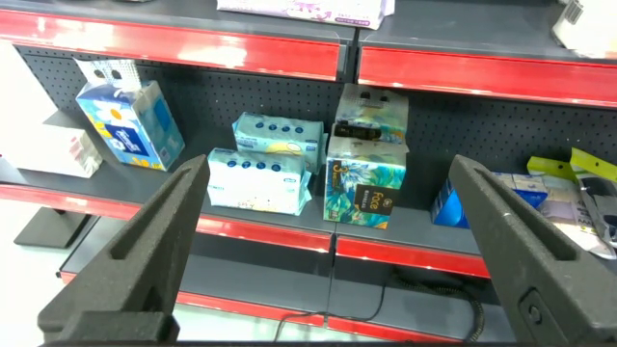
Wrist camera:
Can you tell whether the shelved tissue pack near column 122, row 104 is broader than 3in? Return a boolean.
true

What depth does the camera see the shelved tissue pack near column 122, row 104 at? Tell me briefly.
Along the camera's viewing axis, the shelved tissue pack near column 122, row 104 is 0.621m out.

